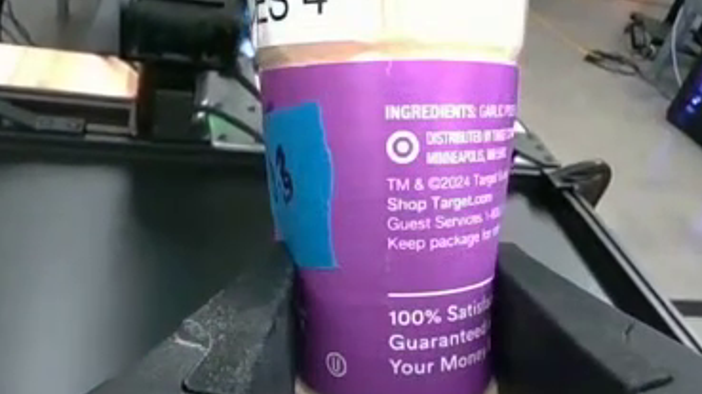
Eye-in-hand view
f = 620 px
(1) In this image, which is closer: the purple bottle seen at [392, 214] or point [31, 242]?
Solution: The purple bottle seen at [392, 214]
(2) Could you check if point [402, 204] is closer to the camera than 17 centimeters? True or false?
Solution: True
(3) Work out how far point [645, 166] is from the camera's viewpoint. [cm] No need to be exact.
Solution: 258 centimeters
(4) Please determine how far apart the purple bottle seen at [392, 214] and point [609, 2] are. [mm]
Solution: 5334 millimeters
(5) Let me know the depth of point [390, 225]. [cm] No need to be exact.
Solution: 9 centimeters
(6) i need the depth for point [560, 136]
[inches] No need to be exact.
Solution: 103 inches
